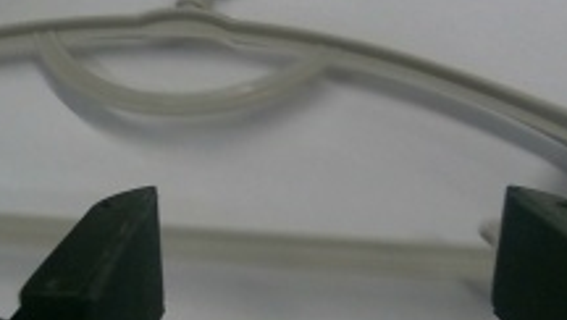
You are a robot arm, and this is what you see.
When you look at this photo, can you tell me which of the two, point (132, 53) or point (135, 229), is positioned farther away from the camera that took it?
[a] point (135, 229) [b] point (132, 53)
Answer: b
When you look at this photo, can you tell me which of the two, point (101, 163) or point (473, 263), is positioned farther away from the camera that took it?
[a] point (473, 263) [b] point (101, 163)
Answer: b
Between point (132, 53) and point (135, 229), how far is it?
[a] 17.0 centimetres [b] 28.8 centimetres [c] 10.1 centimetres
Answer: a
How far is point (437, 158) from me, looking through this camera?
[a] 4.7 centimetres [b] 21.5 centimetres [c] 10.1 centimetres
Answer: b
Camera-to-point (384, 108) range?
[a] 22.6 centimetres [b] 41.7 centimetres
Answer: a
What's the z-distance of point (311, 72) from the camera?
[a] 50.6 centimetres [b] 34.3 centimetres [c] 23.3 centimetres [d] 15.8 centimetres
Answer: c
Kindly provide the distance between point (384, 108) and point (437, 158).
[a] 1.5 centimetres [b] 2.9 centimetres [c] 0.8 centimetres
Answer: b
